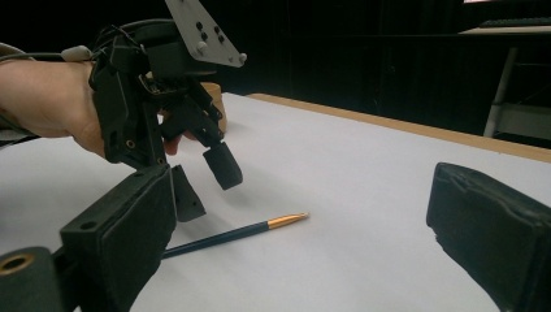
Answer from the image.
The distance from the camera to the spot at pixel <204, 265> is 21.7 centimetres.
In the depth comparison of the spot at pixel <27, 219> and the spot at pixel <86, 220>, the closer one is the spot at pixel <86, 220>.
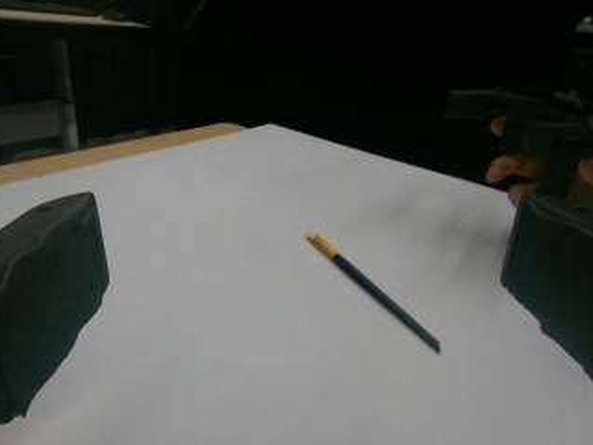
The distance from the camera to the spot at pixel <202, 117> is 155.7 centimetres.
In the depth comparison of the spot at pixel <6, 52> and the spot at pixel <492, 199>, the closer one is the spot at pixel <492, 199>.
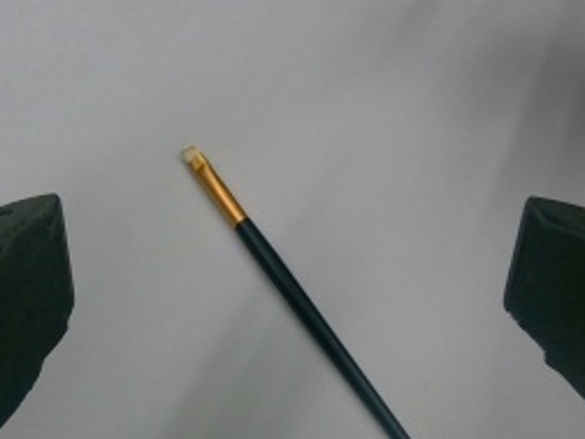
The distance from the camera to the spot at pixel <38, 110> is 21.1 centimetres.
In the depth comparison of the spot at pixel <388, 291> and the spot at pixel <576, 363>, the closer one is the spot at pixel <576, 363>.
